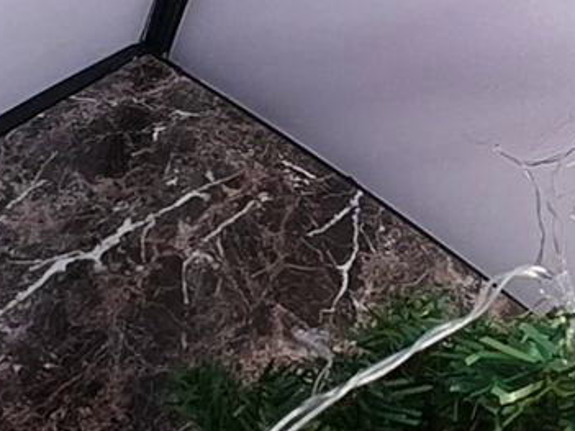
Estimate how far from the lens the spot at pixel (533,430) is. (Unit: millimeters) Leave out the unit.
Answer:
131
Estimate how far from the lens the spot at pixel (479,190) is. (Unit: millimeters) Leave out the unit.
Answer:
651
Estimate how far from the lens the spot at pixel (208,69) is. (Unit: millimeters) Leave out the unit.
Answer:
711
Estimate how far from the lens the spot at pixel (289,271) is. (Unit: millimeters) Leave out the unit.
Answer:
493
Estimate how far from the lens the spot at pixel (266,146) is. (Unit: millimeters) Leave out the unit.
Answer:
602
Estimate how far from the lens the spot at pixel (248,297) is. (Unit: millimeters) Leave out the unit.
Answer:
453
Estimate how far from the lens the spot at pixel (451,125) is. (Unit: millimeters) Leave out the unit.
Answer:
625
Between the spot at pixel (208,69) and the spot at pixel (479,190), what's the distance? (Unit: millimeters) Leave out the unit.
Answer:
372
